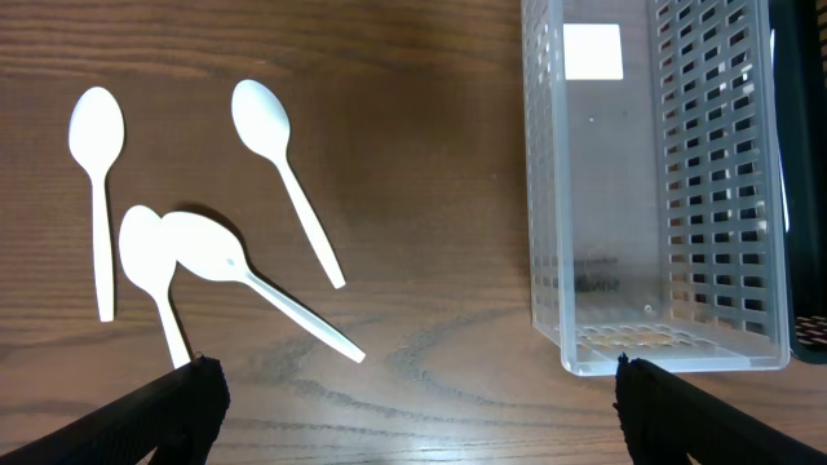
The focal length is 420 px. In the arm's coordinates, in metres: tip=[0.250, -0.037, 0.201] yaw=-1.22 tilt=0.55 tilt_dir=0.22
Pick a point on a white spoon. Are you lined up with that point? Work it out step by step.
White spoon: pixel (96, 124)
Going straight down, the gripper lands at: (392, 303)
Gap right in the picture ≈ -0.215 m
Gap up in the picture ≈ 0.126 m
Picture right, in the arm's axes = (cos(yaw), sin(yaw)) = (cos(-1.22), sin(-1.22)) = (0.344, -0.939)
Picture up, in the arm's axes = (-sin(yaw), cos(yaw)) = (0.939, 0.344)
Move = gap right · picture right + gap up · picture up = -0.215 · (0.344, -0.939) + 0.126 · (0.939, 0.344) = (0.044, 0.245) m
New position = tip + move = (0.250, -0.037) + (0.044, 0.245) = (0.294, 0.208) m
Length of the move = √(0.044² + 0.245²) = 0.249 m
Lined up (within 0.02 m)? 0.249 ≥ 0.02, so no
